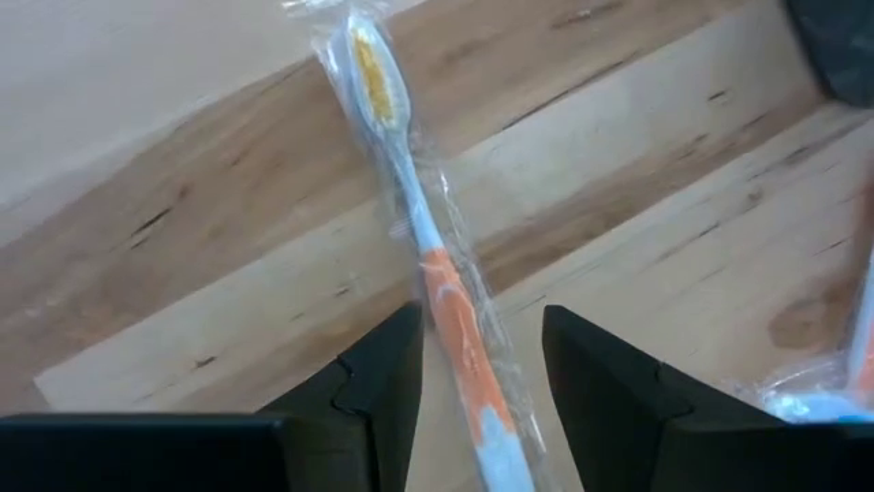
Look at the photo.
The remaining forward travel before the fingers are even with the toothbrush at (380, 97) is 4 centimeters.
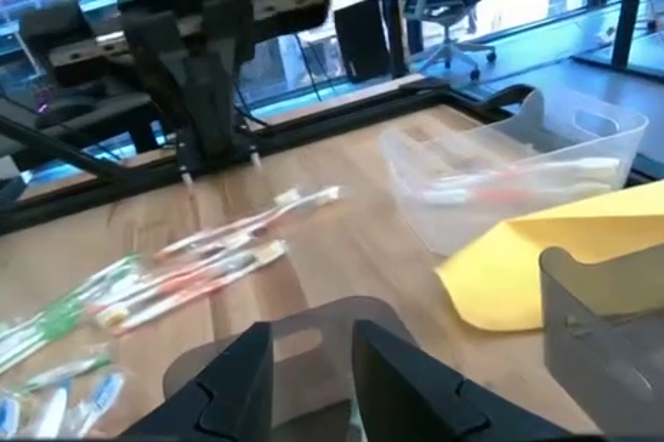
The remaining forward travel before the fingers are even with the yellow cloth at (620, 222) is 25 centimeters.
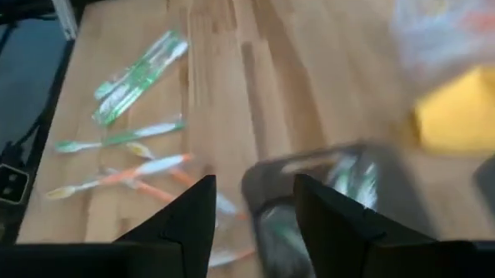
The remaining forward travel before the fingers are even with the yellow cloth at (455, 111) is 19 centimeters.
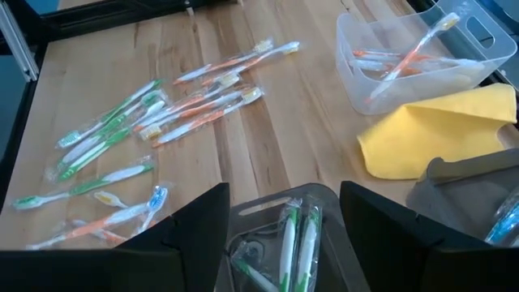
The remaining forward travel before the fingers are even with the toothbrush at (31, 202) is 21 centimeters.
